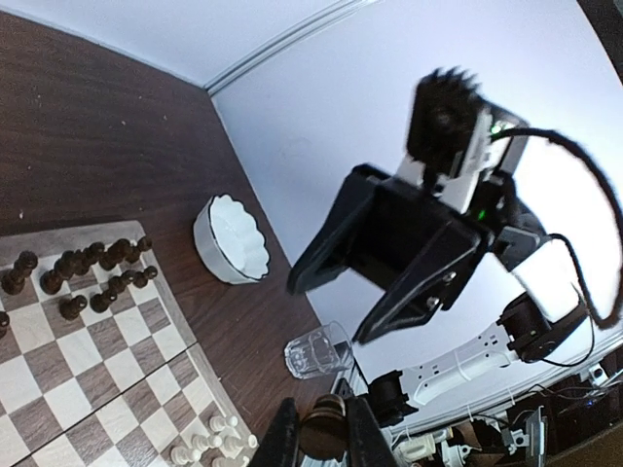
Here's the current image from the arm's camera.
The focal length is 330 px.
Input: what is distance between the surface at 421,342 and the surface at 495,35
In inches, please.
Output: 29.8
Input: Distance from camera to the surface at 533,17: does it exceed 40 inches? Write 1 for yes and 0 for no.
Output: 0
Input: Camera distance of the surface at 464,103? In inches, please.
Output: 5.0
Input: Need depth of the surface at 232,445 from the camera. In inches, please.
Output: 10.8
Input: What's the depth to the surface at 421,342? In inches, please.
Output: 28.8
Input: how far between the surface at 464,103 and the surface at 232,445
In inches, please.
Output: 13.3
